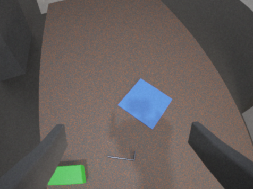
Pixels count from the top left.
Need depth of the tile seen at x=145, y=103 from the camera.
15.6 inches
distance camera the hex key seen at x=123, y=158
12.7 inches
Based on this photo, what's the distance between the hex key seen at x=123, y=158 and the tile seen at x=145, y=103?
5.9 inches
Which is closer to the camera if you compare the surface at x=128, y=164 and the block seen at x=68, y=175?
the block seen at x=68, y=175
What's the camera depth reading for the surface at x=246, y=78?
58.0 inches
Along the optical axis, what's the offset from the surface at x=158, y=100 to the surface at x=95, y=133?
-2.2 inches
